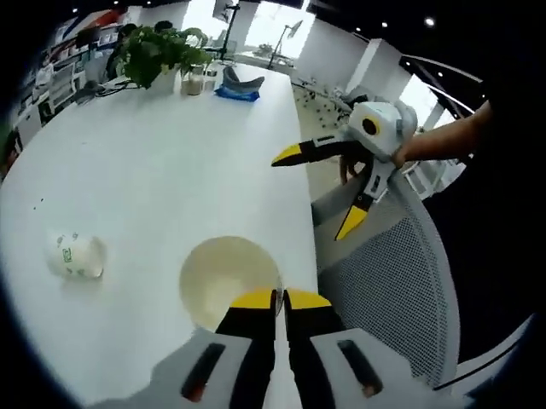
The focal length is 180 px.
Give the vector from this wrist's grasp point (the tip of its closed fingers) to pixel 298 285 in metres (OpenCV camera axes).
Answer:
(0.033, 0.066, 0.116)

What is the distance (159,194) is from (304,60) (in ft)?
16.349

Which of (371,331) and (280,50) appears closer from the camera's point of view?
(371,331)

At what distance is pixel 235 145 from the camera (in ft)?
1.319

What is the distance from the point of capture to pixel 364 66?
126.58 inches

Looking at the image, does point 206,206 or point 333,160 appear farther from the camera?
point 333,160

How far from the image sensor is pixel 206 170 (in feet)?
1.058

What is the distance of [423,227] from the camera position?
7.61 inches

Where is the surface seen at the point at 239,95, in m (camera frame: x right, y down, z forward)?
(-0.143, -0.410, 0.586)

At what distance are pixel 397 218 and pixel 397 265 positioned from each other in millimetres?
72

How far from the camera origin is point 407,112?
165 millimetres

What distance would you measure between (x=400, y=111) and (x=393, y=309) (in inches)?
10.50

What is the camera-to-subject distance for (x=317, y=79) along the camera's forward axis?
3.792 metres

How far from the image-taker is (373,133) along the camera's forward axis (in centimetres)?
19.8

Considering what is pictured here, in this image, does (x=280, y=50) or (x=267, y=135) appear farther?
(x=280, y=50)

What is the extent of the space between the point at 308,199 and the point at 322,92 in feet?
13.388

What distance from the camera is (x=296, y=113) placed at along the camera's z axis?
2.234ft

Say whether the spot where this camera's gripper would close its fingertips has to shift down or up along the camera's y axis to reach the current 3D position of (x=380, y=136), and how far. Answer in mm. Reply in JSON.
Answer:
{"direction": "up", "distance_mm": 137}

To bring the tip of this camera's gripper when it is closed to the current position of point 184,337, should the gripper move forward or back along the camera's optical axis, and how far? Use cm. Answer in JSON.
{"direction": "forward", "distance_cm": 2.2}

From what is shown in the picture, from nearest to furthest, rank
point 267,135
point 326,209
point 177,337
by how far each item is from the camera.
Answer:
point 177,337 → point 326,209 → point 267,135

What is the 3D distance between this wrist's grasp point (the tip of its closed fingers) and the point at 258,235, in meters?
0.151

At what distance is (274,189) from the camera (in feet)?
1.139

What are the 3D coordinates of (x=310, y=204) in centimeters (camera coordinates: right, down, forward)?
(6.8, 0.0, 35.8)

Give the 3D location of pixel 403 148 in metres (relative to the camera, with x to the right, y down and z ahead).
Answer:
(0.209, -0.091, 0.233)

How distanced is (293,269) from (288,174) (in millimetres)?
214

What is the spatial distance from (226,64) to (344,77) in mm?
3987

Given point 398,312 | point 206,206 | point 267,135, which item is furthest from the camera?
point 267,135
